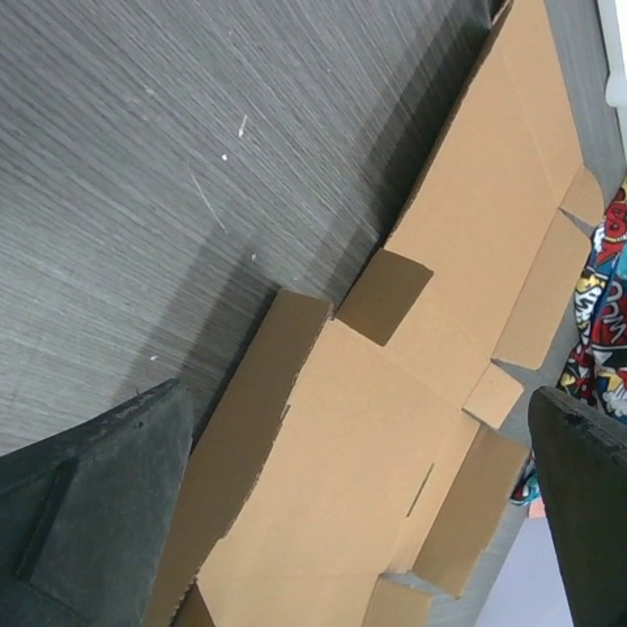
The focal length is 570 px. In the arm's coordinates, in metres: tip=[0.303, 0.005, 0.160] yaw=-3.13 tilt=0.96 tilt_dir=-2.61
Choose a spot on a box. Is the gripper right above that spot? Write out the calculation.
Box: pixel (353, 469)
Going straight down, the gripper lands at: (88, 262)
Error right in the picture ≈ 0.170 m
Error up in the picture ≈ -0.226 m
Picture right, in the arm's axes = (cos(yaw), sin(yaw)) = (cos(-3.13), sin(-3.13)) = (-1.000, -0.012)
Picture up, in the arm's axes = (-sin(yaw), cos(yaw)) = (0.012, -1.000)
Move = error right × picture right + error up × picture up = 0.170 × (-1.000, -0.012) + (-0.226) × (0.012, -1.000) = (-0.173, 0.224) m
Target = tip + move = (0.303, 0.005) + (-0.173, 0.224) = (0.130, 0.229) m
Distance to move = √((-0.173)² + 0.224²) = 0.283 m
Lined up (within 0.02 m)? 0.283 ≥ 0.02, so no
